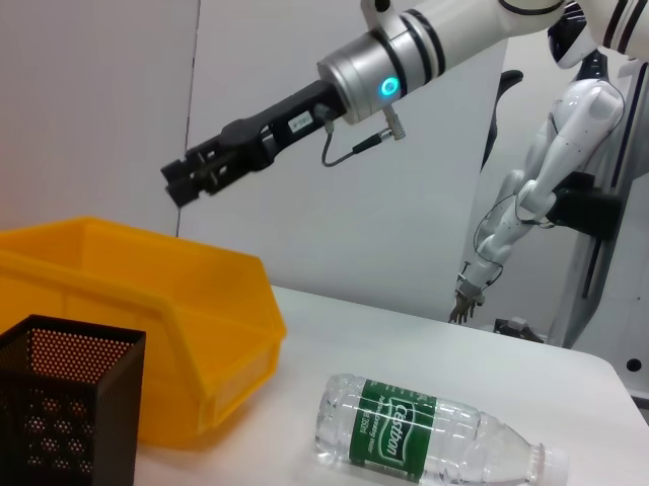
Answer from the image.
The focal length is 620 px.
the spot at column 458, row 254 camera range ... 84.5cm
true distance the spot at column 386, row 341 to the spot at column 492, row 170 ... 210.0cm
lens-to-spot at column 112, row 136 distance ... 69.4cm
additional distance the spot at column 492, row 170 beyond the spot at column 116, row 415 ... 232.0cm
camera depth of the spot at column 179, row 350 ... 41.3cm
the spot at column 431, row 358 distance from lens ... 68.3cm
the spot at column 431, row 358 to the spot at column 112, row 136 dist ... 43.3cm
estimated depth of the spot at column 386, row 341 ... 71.5cm
